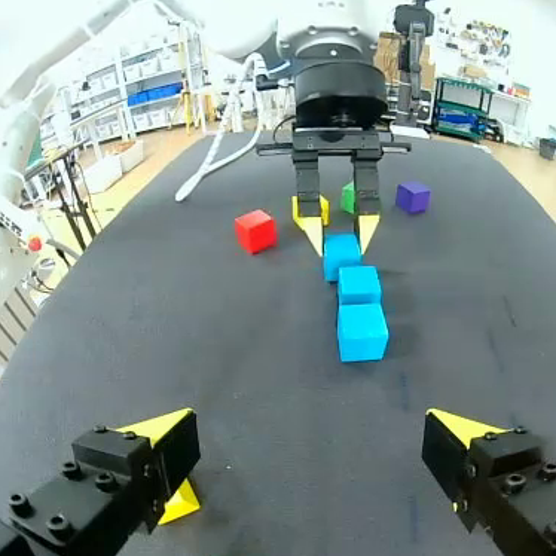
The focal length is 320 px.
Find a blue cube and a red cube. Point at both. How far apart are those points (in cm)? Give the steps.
Blue cube: pixel (363, 330), depth ≈ 20.7 cm
Red cube: pixel (254, 226), depth ≈ 29.4 cm
Offset across the image ≈ 13.1 cm
Depth offset = 29.4 − 20.7 = 8.7 cm
Straight-line distance = √(offset across the image² + depth offset²) = √(13.1² + 8.7²) = 15.7 cm
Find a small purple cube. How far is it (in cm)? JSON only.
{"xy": [412, 196], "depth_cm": 35.6}
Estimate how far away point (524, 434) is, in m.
0.067
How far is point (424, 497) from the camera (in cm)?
15.4
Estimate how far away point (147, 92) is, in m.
3.167
